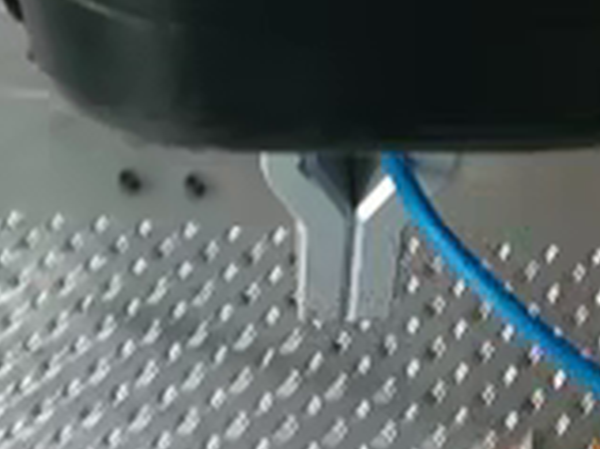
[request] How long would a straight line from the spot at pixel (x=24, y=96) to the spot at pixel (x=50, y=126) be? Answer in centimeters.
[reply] Around 2.3 centimetres
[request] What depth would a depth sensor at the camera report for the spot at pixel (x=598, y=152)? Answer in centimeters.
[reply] Around 53.5 centimetres
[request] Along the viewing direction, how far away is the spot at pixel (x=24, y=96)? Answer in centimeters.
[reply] Around 54.7 centimetres
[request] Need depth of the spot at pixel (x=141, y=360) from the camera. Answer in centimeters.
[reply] Around 47.9 centimetres
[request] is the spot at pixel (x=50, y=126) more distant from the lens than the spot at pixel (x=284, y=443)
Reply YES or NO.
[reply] YES
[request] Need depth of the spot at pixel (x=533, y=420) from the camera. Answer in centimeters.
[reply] Around 46.8 centimetres
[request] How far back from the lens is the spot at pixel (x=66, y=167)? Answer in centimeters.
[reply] Around 52.7 centimetres
